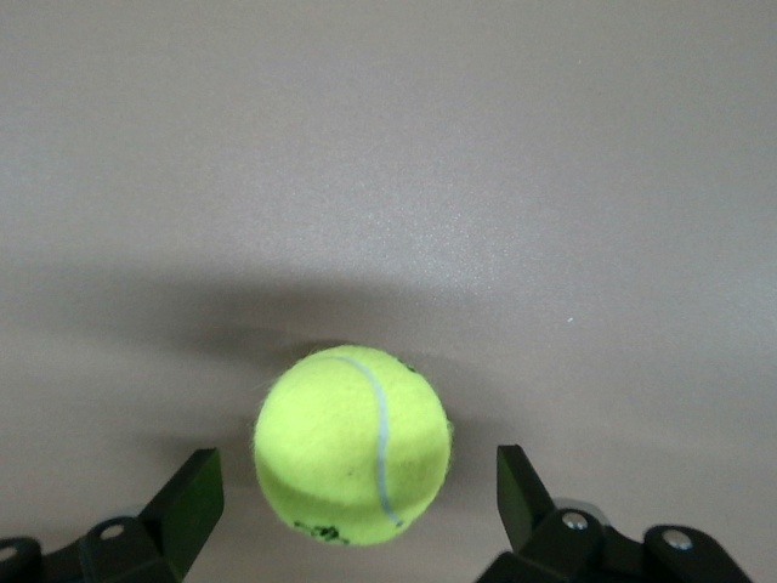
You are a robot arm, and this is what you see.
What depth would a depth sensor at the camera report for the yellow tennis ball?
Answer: 141 mm.
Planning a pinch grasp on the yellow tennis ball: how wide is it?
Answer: 64 mm.
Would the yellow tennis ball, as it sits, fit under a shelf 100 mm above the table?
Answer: Yep.
